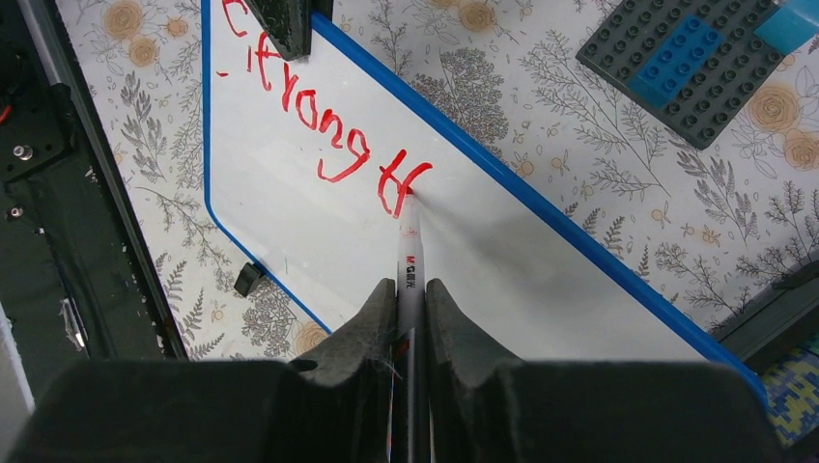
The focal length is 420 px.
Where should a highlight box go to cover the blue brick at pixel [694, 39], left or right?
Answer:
Right.
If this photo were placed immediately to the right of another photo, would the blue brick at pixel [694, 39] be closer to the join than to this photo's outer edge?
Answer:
No.
